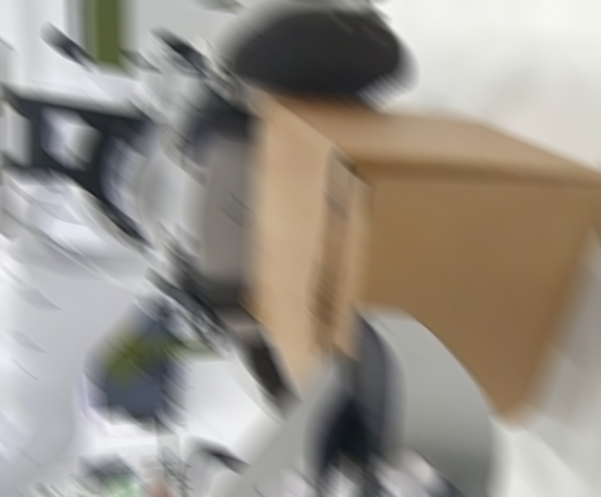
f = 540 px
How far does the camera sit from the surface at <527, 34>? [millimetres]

Looking through the camera, the surface at <527, 34> is about 177 millimetres away.

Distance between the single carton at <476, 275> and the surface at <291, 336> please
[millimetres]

A string stretched from the single carton at <476, 275> to the surface at <291, 336> would measure 65 millimetres.

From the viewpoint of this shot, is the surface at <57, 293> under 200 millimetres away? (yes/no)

no

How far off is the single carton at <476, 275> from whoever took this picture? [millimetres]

The camera sees the single carton at <476, 275> at a depth of 138 millimetres.

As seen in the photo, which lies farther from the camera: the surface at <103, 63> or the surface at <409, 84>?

Measured from the camera, the farther of the surface at <103, 63> and the surface at <409, 84> is the surface at <103, 63>.

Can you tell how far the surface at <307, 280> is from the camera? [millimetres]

The camera is separated from the surface at <307, 280> by 155 millimetres.

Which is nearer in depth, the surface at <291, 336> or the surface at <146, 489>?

Between the surface at <291, 336> and the surface at <146, 489>, the one more in the foreground is the surface at <291, 336>.

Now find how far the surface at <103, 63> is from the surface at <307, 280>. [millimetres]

The surface at <307, 280> and the surface at <103, 63> sit about 740 millimetres from each other.

